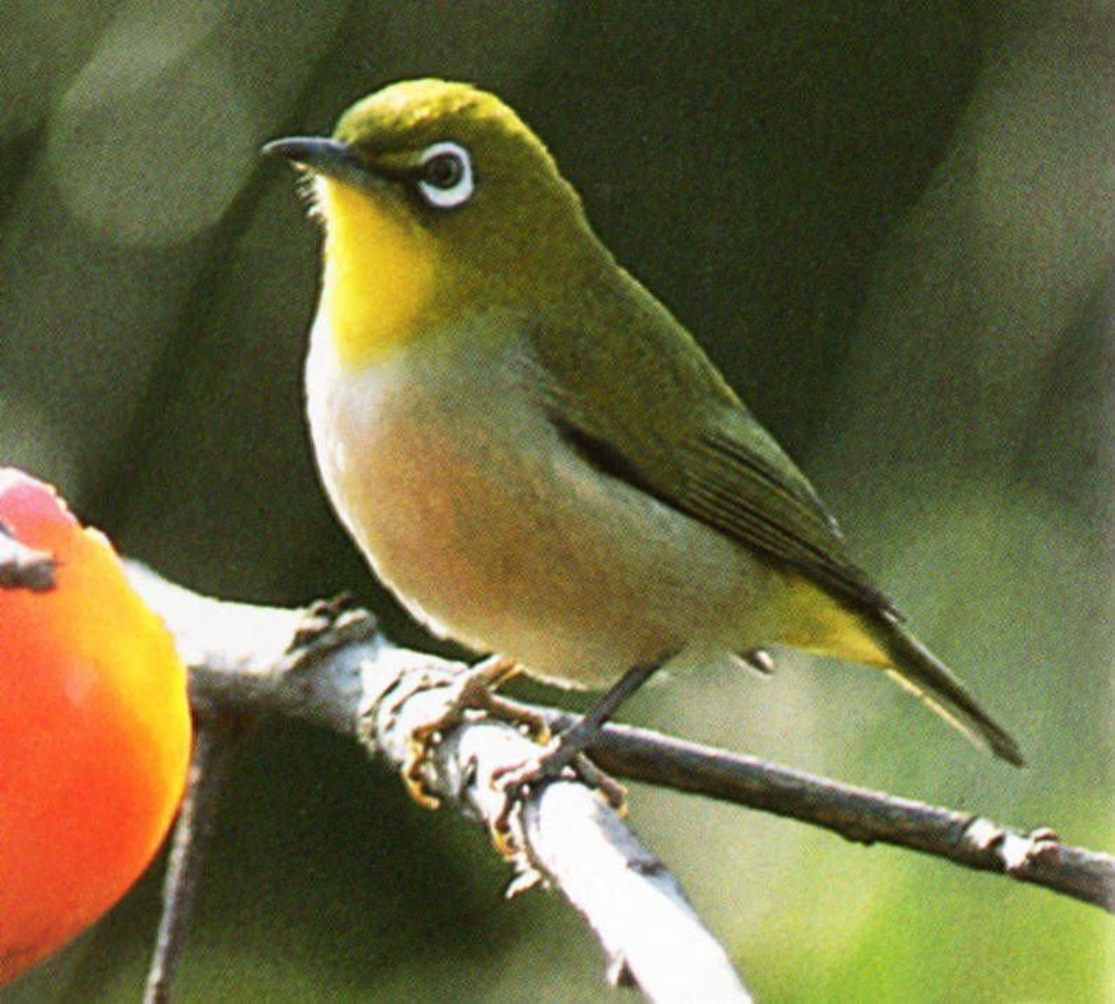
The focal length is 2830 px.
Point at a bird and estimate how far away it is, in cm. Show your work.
Location: (556, 427)
Edge pixels: (287, 141), (1017, 764)
Apparent span = sqrt((1017 - 287)**2 + (764 - 141)**2) = 960 px
Actual span ~ 10.5 cm
Distance = focal length * actual span / apparent span = 2830 * 10.5 / 960 = 31.0 cm
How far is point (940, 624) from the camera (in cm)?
31.1
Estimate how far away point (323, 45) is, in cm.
25.8
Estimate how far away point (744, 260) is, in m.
0.288
